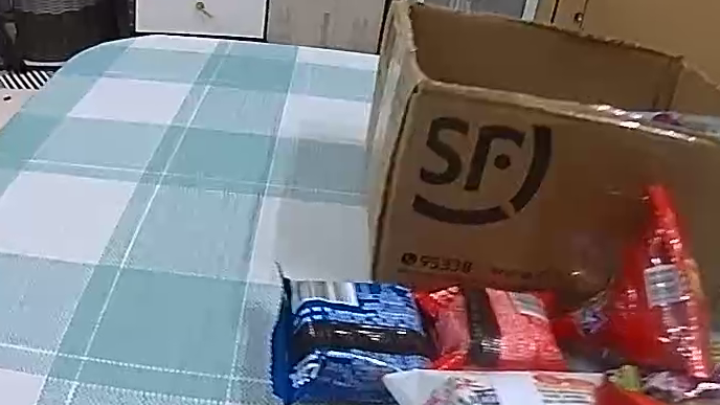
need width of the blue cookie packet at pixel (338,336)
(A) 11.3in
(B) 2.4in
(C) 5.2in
B
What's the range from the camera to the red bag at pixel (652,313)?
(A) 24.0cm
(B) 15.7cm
A
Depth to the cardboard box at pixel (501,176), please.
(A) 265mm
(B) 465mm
A
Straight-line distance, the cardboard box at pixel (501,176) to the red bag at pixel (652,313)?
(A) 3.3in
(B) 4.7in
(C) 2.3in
A
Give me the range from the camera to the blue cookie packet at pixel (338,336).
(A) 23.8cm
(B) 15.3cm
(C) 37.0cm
A
